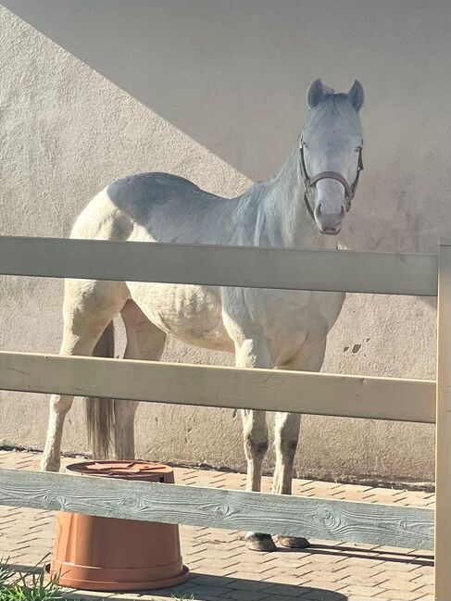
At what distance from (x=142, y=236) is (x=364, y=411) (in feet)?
9.92

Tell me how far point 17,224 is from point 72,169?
54cm

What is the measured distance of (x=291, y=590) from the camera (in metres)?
4.50

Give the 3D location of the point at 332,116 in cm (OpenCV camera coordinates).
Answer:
(48, -82, 499)

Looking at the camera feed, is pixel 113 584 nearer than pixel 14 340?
Yes

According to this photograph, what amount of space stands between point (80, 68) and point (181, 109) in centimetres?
75

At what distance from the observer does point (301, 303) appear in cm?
531

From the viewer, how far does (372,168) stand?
6496 millimetres

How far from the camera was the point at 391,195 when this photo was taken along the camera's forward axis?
6.48 meters

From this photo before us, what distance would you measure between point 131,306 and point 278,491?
1625 millimetres

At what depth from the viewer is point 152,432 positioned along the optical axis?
7.09 m

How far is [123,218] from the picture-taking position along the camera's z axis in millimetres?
6191

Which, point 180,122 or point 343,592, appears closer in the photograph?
point 343,592

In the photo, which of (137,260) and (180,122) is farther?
(180,122)

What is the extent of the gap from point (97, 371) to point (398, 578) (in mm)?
1894

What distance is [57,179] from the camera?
23.6 ft

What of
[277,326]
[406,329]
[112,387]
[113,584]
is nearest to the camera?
[112,387]

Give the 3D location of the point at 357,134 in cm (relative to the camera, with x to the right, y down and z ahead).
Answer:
(59, -74, 498)

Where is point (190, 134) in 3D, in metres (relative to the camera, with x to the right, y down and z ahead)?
(-0.22, -1.02, 6.89)

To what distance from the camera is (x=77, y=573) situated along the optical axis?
4305 millimetres

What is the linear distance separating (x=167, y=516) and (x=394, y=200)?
338cm

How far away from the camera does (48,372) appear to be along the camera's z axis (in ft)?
11.9

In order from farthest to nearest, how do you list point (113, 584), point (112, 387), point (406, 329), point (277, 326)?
point (406, 329), point (277, 326), point (113, 584), point (112, 387)
